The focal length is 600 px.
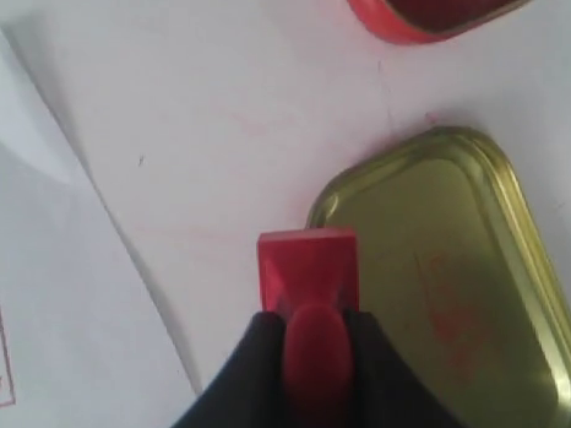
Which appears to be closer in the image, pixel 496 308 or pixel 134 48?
pixel 134 48

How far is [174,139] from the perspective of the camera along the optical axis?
0.626ft

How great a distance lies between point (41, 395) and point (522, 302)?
0.546ft

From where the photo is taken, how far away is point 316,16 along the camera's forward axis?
0.666 ft

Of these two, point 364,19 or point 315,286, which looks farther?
point 364,19

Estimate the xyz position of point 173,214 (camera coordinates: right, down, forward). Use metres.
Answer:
(-0.035, 0.000, 0.191)

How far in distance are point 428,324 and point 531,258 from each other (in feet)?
0.157

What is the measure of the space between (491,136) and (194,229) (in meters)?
0.115

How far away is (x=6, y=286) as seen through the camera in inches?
7.09

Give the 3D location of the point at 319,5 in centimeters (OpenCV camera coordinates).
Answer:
(1.1, -7.1, 20.3)

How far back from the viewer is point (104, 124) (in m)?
0.185

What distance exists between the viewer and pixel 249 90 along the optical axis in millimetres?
197

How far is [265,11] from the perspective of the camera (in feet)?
0.649

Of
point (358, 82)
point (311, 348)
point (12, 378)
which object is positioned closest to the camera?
point (311, 348)

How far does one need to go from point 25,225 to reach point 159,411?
0.069 m

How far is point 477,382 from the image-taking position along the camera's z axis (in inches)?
8.64

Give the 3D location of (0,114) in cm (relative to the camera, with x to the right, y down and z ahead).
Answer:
(-8.3, -2.9, 17.8)

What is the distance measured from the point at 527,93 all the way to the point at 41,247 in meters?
0.179

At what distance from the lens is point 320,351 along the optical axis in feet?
0.319

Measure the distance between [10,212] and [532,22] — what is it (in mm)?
195

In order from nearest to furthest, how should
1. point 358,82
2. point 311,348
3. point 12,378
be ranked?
1. point 311,348
2. point 12,378
3. point 358,82

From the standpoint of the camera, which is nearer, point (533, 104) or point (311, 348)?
point (311, 348)

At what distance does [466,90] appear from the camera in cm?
22.0
